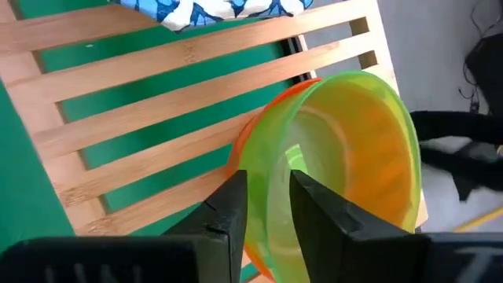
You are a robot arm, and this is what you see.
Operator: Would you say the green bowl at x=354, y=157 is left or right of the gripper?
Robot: right
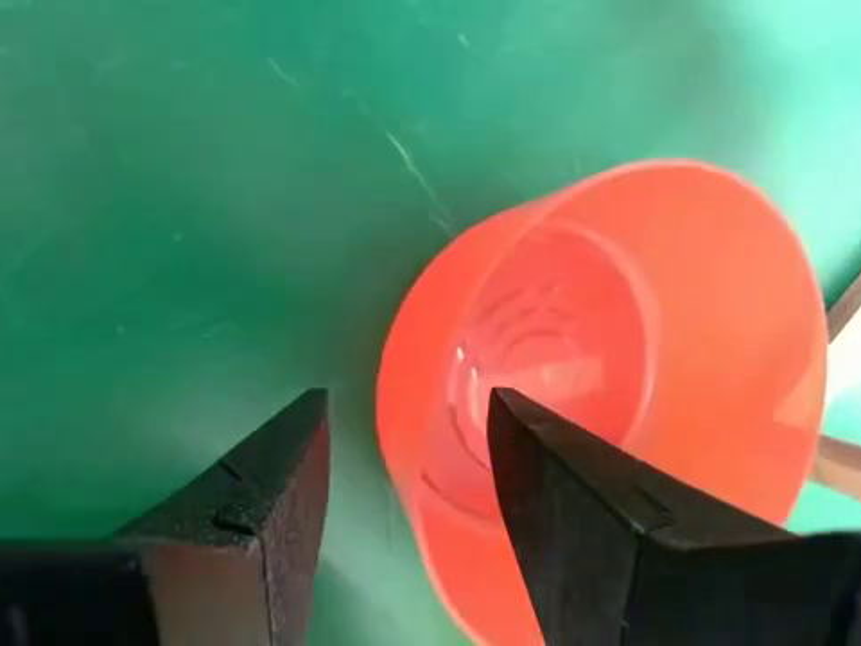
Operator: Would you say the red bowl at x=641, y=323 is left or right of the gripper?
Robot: right
